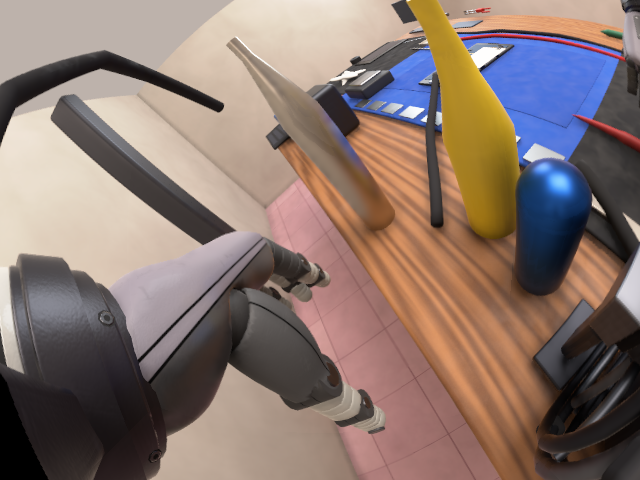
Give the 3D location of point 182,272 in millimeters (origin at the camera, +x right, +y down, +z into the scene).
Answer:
(-38, 9, 60)

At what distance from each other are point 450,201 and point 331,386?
341 mm

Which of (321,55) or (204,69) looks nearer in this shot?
(204,69)

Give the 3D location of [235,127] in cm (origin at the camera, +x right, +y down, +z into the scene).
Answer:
(-77.8, -103.6, 201.0)

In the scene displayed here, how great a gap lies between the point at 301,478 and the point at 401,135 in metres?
1.04

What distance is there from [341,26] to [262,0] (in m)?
0.78

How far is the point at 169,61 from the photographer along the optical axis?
4.753 feet

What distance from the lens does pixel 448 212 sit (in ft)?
1.09

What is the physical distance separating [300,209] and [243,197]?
22.74 inches

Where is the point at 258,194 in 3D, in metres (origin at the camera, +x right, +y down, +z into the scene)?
(-0.635, -0.470, 2.456)

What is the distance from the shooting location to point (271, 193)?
2497mm

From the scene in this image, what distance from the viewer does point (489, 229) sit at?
0.25 meters

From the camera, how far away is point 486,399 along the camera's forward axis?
172mm

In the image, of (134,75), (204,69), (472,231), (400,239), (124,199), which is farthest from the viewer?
(204,69)

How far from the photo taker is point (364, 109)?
69.4 centimetres

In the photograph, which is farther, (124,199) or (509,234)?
(124,199)

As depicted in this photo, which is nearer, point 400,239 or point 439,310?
point 439,310

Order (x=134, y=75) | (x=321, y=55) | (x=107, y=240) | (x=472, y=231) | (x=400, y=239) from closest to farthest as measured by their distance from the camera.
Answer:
(x=472, y=231), (x=400, y=239), (x=134, y=75), (x=107, y=240), (x=321, y=55)

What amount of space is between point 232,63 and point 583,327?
2.44 meters

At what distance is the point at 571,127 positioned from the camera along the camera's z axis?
0.725ft

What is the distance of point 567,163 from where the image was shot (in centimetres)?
11.3

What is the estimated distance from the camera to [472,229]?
0.29 metres

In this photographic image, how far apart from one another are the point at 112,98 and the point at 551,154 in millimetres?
2189
